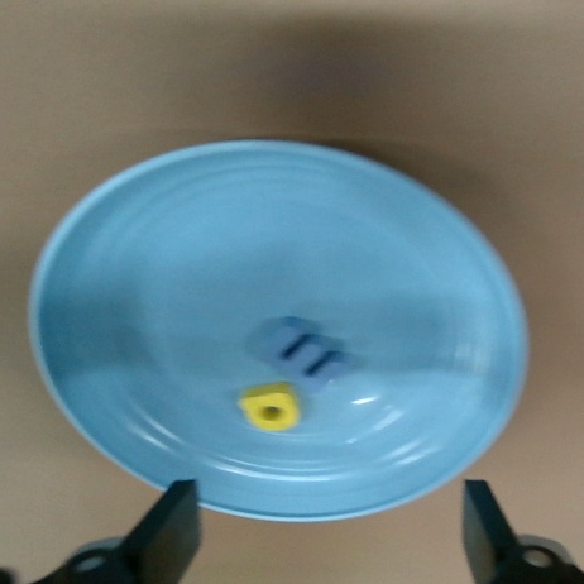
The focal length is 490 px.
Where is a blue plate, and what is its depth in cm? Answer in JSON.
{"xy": [214, 240], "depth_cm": 19.1}
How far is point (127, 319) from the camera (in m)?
0.21
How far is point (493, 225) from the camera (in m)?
0.19
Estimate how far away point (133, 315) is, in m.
0.21
